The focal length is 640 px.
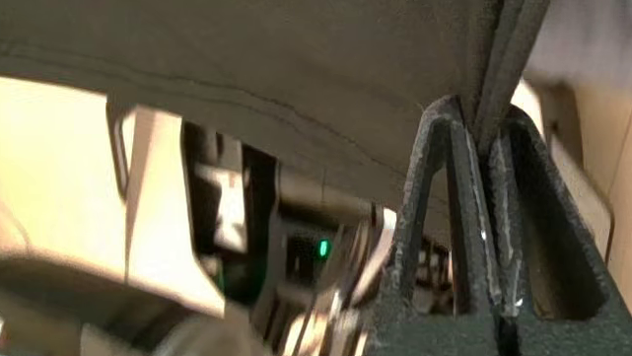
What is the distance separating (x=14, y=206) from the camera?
4.666 feet

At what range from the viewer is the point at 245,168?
0.747 metres

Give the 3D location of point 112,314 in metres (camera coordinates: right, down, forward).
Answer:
(-0.114, 0.077, 0.399)

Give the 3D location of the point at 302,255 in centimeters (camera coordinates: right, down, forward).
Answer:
(-1.2, 8.6, 73.6)

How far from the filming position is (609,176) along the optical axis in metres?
0.690

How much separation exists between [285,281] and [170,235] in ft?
0.539

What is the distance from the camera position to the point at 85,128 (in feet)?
3.971

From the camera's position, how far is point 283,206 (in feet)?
2.443

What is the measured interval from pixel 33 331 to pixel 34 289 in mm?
99

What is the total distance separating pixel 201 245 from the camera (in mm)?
803

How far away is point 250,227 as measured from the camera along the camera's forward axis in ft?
2.596

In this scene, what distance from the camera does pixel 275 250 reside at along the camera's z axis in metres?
0.742

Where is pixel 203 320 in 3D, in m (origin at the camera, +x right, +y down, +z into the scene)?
(-0.064, 0.083, 0.401)

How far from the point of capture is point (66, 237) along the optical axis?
1.367m

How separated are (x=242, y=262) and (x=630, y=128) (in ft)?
1.593
